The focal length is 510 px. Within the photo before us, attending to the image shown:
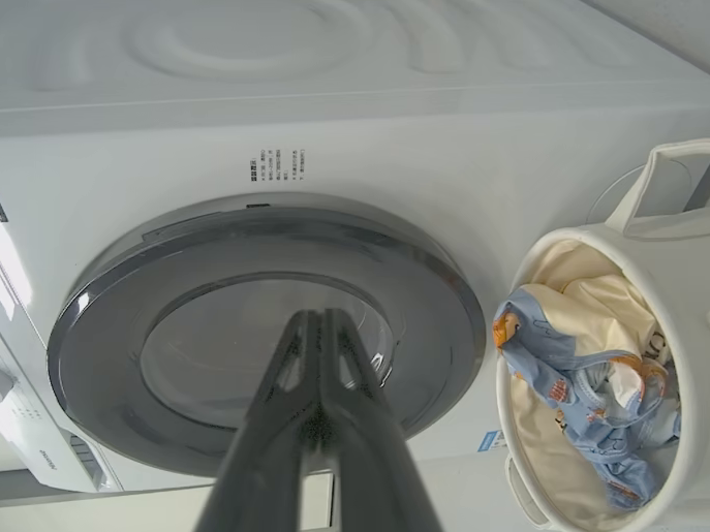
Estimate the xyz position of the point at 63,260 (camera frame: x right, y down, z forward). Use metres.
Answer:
(-0.278, -0.004, 0.463)

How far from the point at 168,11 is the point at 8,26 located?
0.616 feet

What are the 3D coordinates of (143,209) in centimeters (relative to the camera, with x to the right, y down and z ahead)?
(-18.9, -5.0, 43.8)

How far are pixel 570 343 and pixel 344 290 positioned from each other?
220 mm

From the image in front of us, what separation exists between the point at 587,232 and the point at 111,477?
73.5 cm

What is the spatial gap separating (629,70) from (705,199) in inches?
6.41

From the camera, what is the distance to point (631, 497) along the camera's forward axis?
498 mm

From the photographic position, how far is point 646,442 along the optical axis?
49.8cm

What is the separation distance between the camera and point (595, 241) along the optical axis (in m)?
0.43

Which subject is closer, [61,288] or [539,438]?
[61,288]

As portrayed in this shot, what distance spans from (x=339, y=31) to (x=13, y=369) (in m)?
0.55

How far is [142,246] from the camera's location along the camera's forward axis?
1.412 ft

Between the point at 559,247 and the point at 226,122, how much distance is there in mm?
336

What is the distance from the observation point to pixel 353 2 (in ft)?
2.17

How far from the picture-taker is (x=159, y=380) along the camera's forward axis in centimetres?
61.3

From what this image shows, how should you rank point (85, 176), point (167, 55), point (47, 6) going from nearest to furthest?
point (85, 176) < point (167, 55) < point (47, 6)

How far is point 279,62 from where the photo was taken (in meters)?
0.50

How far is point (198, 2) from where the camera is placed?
25.05 inches

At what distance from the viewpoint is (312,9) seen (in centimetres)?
62.8

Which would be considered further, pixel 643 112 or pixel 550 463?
pixel 550 463

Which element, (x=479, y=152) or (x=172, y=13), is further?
(x=172, y=13)

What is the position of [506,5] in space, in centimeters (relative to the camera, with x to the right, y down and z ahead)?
(20.3, -35.0, 68.2)

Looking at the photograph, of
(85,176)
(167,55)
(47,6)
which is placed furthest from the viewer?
(47,6)
